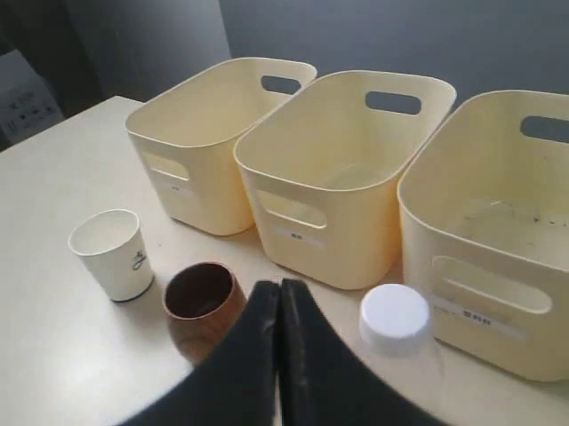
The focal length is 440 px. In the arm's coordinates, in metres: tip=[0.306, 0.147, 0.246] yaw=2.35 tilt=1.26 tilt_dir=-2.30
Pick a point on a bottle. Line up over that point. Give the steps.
Bottle: pixel (400, 351)
Spot straight below the gripper: below the image
Offset right in the image ≈ 0.043 m
Offset up in the image ≈ 0.062 m
Image right, in the arm's axes = (cos(yaw), sin(yaw)) = (cos(2.35), sin(2.35)) = (-0.703, 0.711)
Image up, in the arm's axes = (-sin(yaw), cos(yaw)) = (-0.711, -0.703)
Move = offset right · image right + offset up · image up = 0.043 · (-0.703, 0.711) + 0.062 · (-0.711, -0.703) = (-0.074, -0.013) m
New position = tip + move = (0.306, 0.147) + (-0.074, -0.013) = (0.232, 0.134) m
Distance to move = √((-0.074)² + (-0.013)²) = 0.075 m
Lined up before moving (within 0.02 m)? 0.075 ≥ 0.02, so no
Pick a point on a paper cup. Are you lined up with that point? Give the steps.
Paper cup: pixel (121, 277)
Spot straight below the gripper: below the image
Offset right in the image ≈ -0.214 m
Offset up in the image ≈ 0.240 m
Image right, in the arm's axes = (cos(yaw), sin(yaw)) = (cos(2.35), sin(2.35)) = (-0.703, 0.711)
Image up, in the arm's axes = (-sin(yaw), cos(yaw)) = (-0.711, -0.703)
Move = offset right · image right + offset up · image up = -0.214 · (-0.703, 0.711) + 0.240 · (-0.711, -0.703) = (-0.020, -0.321) m
New position = tip + move = (0.306, 0.147) + (-0.020, -0.321) = (0.286, -0.174) m
Distance to move = √((-0.020)² + (-0.321)²) = 0.322 m
Lined up (within 0.02 m)? 0.322 ≥ 0.02, so no
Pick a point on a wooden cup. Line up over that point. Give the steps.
Wooden cup: pixel (204, 297)
Spot straight below the gripper: below the image
Offset right in the image ≈ -0.118 m
Offset up in the image ≈ 0.202 m
Image right, in the arm's axes = (cos(yaw), sin(yaw)) = (cos(2.35), sin(2.35)) = (-0.703, 0.711)
Image up, in the arm's axes = (-sin(yaw), cos(yaw)) = (-0.711, -0.703)
Move = offset right · image right + offset up · image up = -0.118 · (-0.703, 0.711) + 0.202 · (-0.711, -0.703) = (-0.061, -0.226) m
New position = tip + move = (0.306, 0.147) + (-0.061, -0.226) = (0.245, -0.079) m
Distance to move = √((-0.061)² + (-0.226)²) = 0.234 m
Lined up before moving (within 0.02 m)? 0.234 ≥ 0.02, so no
